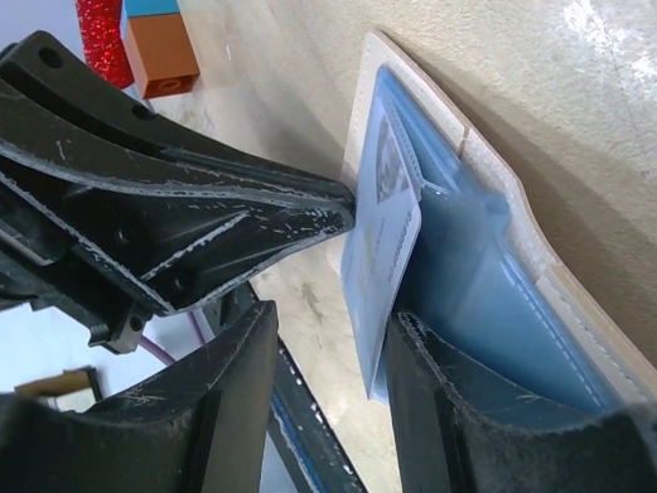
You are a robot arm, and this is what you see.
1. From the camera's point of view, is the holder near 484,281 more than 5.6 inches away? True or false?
false
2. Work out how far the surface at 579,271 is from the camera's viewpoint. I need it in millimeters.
approximately 116 millimeters
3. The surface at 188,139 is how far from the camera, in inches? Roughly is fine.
approximately 7 inches
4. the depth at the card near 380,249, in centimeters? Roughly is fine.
approximately 14 centimeters
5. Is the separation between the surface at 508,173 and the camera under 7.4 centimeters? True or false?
false
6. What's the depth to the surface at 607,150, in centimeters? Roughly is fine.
approximately 10 centimeters
